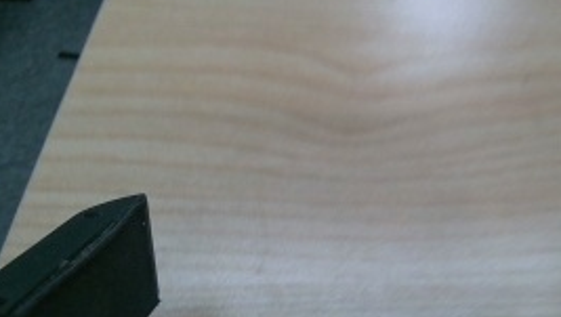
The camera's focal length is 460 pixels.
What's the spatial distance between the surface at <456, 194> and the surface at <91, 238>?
Measured in 3D, the distance from the surface at <456, 194> to the surface at <91, 238> is 9.4 cm.

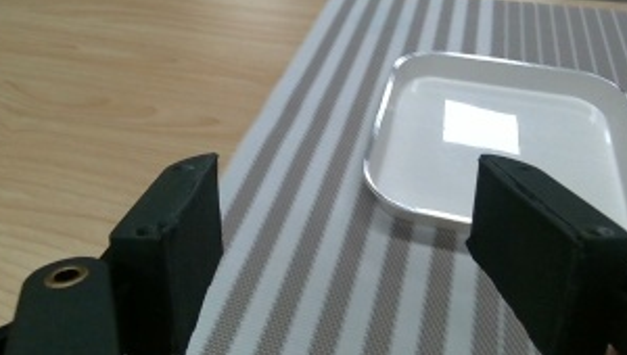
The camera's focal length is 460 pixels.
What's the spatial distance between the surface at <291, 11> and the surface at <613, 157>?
Measured in 3D, the distance from the surface at <291, 11> to the surface at <613, 157> is 28.6 cm.

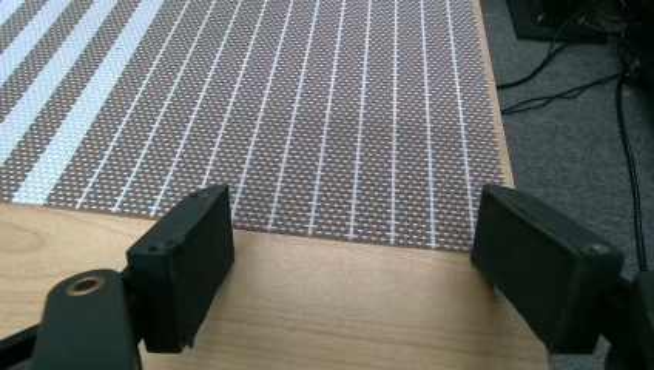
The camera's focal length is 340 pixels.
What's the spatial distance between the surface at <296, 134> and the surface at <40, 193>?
Measured in 3D, the distance from the surface at <296, 134> to the surface at <40, 193> is 9.0 cm.

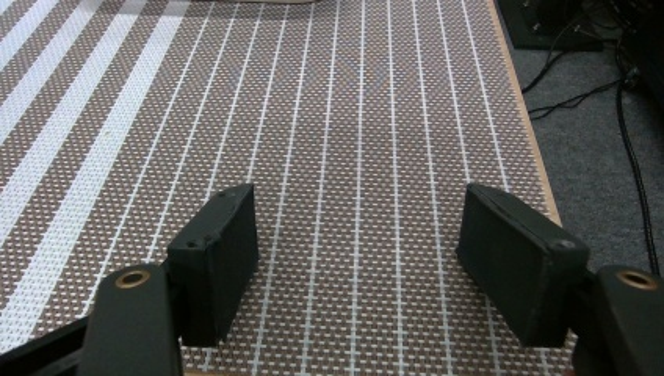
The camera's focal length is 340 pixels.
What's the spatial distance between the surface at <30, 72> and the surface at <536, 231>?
Measured in 3D, the distance from the surface at <30, 72> to the surface at <536, 231> is 20.0 cm.

